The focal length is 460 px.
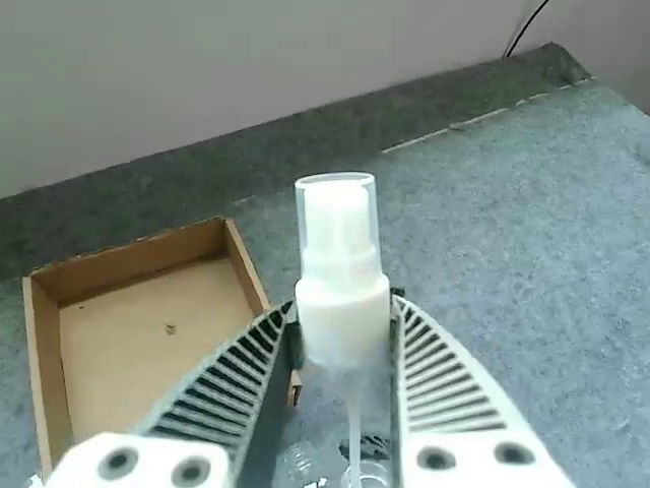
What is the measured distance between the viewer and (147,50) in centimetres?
39.2

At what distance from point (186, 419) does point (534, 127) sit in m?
0.550

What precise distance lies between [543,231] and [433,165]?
12.8 cm

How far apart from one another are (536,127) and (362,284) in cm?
50.4

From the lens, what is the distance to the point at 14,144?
15.53 inches

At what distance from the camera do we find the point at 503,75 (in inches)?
23.42

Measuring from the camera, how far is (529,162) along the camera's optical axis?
50.0cm

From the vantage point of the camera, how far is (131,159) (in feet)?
1.515

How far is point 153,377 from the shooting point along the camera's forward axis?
1.100ft

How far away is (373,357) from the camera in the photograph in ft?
0.398

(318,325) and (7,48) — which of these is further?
(7,48)

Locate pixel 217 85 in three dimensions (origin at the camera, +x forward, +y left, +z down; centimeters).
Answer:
(45.0, 10.4, -15.4)

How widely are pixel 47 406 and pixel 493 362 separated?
314mm

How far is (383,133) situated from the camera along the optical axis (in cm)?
51.3

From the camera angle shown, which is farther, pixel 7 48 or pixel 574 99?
pixel 574 99

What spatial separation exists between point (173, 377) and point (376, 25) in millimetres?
400

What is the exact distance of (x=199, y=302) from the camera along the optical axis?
37.4 centimetres

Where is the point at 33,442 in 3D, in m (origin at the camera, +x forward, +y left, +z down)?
(0.304, 0.194, 0.132)

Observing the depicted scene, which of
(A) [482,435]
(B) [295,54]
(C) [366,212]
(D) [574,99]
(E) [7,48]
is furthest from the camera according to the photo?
(D) [574,99]

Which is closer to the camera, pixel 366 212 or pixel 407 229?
pixel 366 212

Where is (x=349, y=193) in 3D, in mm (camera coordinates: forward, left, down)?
(111, -6, -12)

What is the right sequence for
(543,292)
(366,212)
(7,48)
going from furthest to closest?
(543,292), (7,48), (366,212)

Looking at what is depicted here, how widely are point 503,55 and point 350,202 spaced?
61.6 cm
